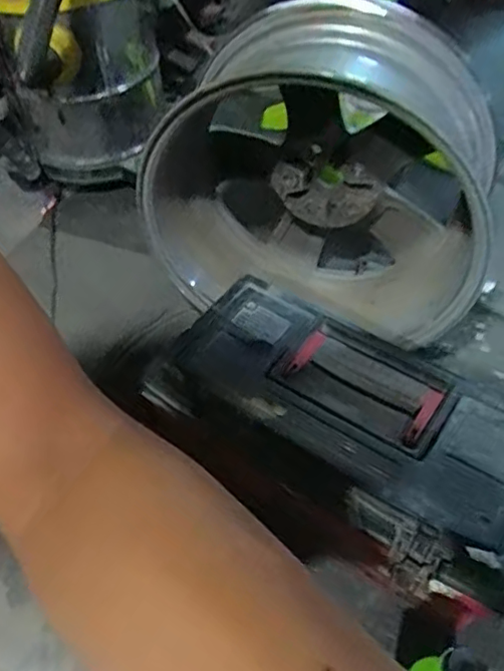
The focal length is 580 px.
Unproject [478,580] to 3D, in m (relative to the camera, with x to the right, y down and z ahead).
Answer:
(0.192, 0.208, 0.491)

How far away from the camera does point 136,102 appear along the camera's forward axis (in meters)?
1.104

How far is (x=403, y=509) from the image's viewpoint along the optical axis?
1.702 ft

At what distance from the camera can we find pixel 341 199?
0.844m

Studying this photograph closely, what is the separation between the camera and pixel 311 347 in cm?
63.7

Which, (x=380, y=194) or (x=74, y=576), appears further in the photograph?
(x=380, y=194)

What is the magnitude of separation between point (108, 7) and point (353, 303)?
2.138 ft

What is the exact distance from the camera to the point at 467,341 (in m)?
0.919

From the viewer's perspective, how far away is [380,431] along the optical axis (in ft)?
1.879

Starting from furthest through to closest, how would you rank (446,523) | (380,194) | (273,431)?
1. (380,194)
2. (273,431)
3. (446,523)

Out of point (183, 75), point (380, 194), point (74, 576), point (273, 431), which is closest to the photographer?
point (74, 576)

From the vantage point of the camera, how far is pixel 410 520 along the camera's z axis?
51.5 cm

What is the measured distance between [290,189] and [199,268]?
0.620 feet

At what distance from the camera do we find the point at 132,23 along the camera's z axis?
40.90 inches

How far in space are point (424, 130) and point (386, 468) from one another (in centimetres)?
33.8

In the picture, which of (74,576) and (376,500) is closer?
(74,576)

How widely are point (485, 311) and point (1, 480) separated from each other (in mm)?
881

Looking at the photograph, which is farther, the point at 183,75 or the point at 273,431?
the point at 183,75

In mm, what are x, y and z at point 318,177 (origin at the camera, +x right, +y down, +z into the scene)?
(96, -227, 837)

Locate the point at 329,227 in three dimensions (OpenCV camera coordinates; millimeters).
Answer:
(118, -165, 887)

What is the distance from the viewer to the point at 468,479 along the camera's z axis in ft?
1.749

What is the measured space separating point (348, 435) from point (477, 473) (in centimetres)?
12.2

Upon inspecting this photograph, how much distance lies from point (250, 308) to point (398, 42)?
36.0 centimetres
